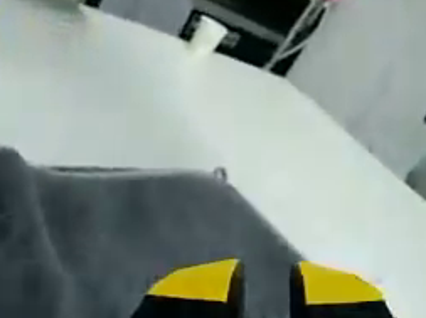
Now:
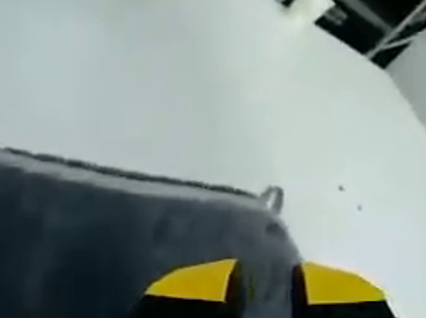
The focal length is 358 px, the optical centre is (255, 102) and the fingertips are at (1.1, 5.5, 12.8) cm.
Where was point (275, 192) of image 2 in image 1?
[220, 171]
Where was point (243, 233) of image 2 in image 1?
[219, 219]
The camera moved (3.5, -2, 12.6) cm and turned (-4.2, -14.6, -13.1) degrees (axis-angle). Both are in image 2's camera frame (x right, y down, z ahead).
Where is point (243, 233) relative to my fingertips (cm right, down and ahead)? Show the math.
Same point in image 1: (219, 219)
Lens distortion: too large to triangulate
Depth: about 21.5 cm
Right of the camera: about -0.7 cm
Down from the camera: about 8.3 cm
From the fingertips = (right, down, depth) - fingertips = (-0.7, 8.3, 21.5) - (1.1, 5.5, 12.8) = (-1.8, 2.8, 8.7) cm
Would closing now pinch that exact spot? no
